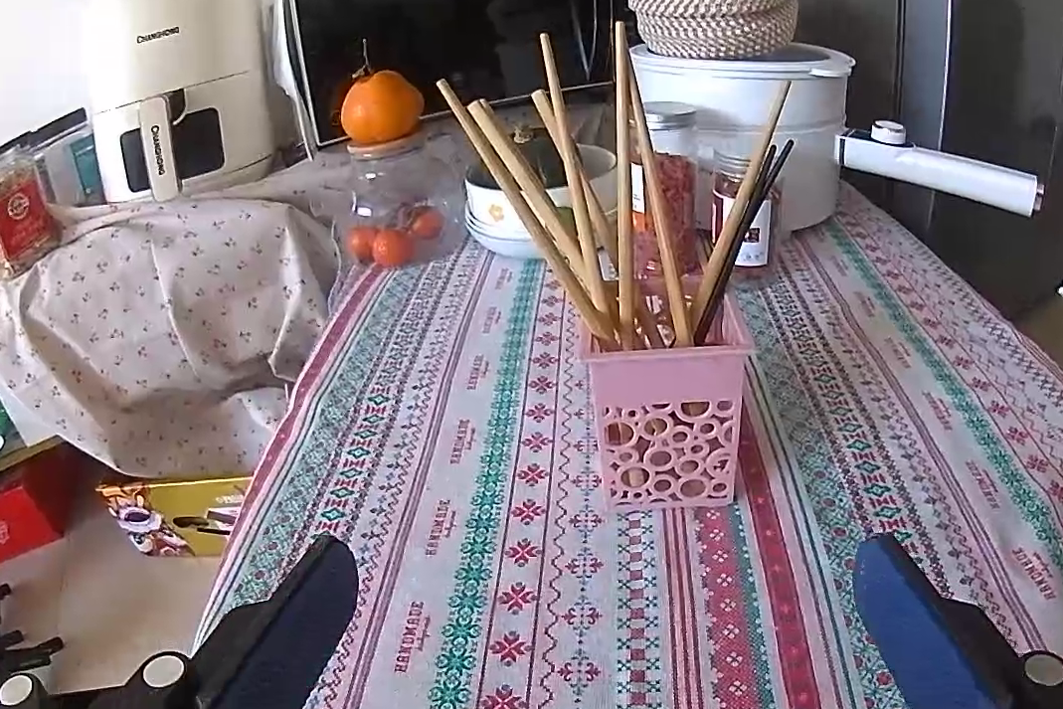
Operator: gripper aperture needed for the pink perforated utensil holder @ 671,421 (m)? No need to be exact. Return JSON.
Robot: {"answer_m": 0.07}
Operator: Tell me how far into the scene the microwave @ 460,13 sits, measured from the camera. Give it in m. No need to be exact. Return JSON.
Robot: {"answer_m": 0.59}
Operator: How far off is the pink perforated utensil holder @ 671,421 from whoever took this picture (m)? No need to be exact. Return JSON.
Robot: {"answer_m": 0.29}
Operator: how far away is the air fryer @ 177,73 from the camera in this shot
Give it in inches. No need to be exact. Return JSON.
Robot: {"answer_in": 20}
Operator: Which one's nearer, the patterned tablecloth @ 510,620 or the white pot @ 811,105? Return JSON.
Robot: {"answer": "patterned tablecloth"}
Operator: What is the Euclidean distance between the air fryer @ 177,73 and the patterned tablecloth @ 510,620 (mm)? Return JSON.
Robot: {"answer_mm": 665}
